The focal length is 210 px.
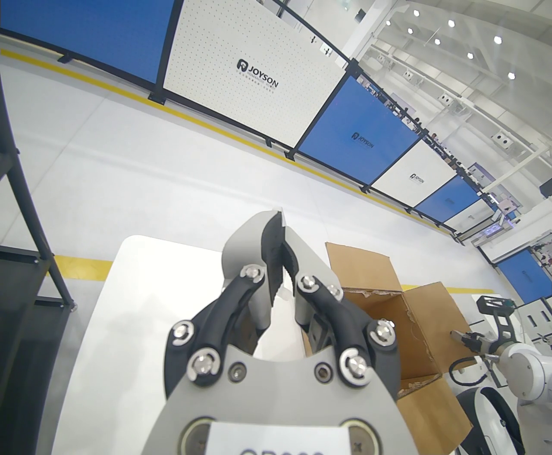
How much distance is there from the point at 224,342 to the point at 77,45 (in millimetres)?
2572

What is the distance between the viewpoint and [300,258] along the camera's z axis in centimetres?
10.6

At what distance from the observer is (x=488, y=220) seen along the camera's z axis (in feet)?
12.75

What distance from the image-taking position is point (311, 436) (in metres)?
0.04

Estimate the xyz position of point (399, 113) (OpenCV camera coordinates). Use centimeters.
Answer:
(135.6, -130.2, 226.1)

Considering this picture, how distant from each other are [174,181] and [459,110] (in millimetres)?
5951

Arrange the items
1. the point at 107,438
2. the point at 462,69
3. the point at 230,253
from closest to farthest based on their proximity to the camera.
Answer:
the point at 230,253, the point at 107,438, the point at 462,69

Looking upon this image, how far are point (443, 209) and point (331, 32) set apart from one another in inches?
141.79

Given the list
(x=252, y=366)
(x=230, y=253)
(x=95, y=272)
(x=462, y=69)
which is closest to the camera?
(x=252, y=366)

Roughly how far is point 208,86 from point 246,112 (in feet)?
1.35

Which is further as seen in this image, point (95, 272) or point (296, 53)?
point (296, 53)

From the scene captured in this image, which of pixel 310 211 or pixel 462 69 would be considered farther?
pixel 462 69

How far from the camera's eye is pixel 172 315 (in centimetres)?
41.5

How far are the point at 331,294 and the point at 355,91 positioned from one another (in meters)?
2.53

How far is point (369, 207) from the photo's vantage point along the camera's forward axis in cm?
284.9

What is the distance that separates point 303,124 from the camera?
2.25 metres

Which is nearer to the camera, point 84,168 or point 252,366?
point 252,366

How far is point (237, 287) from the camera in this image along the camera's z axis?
0.09 metres

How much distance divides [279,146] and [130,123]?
1.55 metres

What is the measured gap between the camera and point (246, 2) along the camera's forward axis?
1399 mm

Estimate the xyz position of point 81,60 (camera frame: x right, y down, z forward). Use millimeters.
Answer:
(-1650, -1394, 1530)

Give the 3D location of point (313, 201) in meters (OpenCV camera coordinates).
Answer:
(0.373, -0.289, 2.209)

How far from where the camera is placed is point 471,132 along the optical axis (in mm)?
4196
